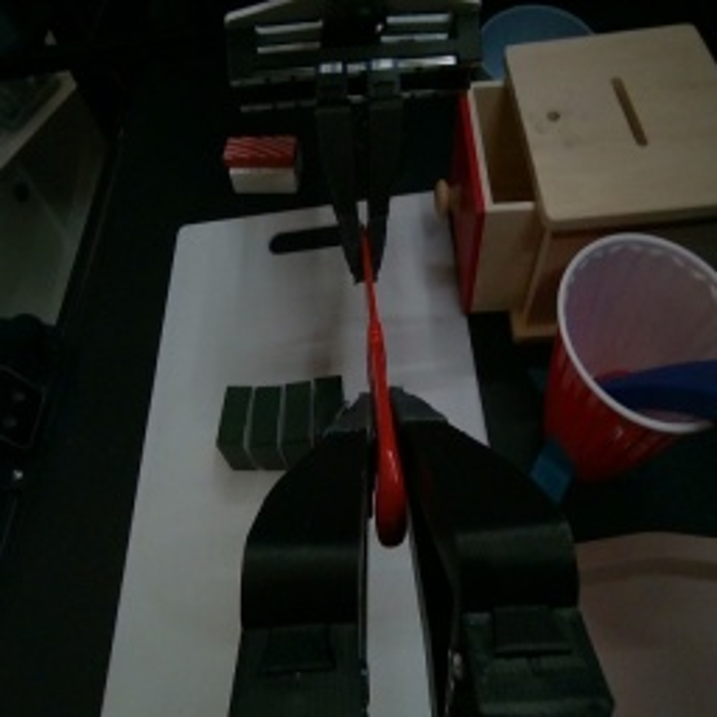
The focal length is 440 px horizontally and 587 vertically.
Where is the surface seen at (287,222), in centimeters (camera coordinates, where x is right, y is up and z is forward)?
(-7.5, 10.4, 44.3)

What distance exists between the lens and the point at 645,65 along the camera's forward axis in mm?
334

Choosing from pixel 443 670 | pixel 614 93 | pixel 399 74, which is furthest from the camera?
pixel 614 93

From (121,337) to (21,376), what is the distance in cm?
7.8

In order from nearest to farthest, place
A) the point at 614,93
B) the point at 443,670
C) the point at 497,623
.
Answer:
1. the point at 497,623
2. the point at 443,670
3. the point at 614,93

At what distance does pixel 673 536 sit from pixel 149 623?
0.349m

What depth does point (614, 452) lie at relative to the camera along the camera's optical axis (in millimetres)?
261

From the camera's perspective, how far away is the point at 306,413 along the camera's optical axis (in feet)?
1.018

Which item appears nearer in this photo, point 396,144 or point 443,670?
point 443,670

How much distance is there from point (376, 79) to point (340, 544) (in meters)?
0.223

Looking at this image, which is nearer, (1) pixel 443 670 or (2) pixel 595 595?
(1) pixel 443 670

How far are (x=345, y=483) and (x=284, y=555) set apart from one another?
1.8 cm

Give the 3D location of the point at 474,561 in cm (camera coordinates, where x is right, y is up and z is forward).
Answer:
(1.9, -2.5, 7.1)

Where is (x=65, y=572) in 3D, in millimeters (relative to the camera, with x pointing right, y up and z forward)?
(-213, -115, 312)

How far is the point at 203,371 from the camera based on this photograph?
37.6cm

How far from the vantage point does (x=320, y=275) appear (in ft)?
1.352

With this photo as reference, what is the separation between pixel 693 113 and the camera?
1.011ft

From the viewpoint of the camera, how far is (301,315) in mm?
394

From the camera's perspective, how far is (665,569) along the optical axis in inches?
10.94

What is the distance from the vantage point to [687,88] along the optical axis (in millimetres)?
319

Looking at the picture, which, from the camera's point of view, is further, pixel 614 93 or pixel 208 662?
pixel 614 93

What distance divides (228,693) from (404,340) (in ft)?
0.761

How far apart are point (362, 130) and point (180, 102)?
389 millimetres
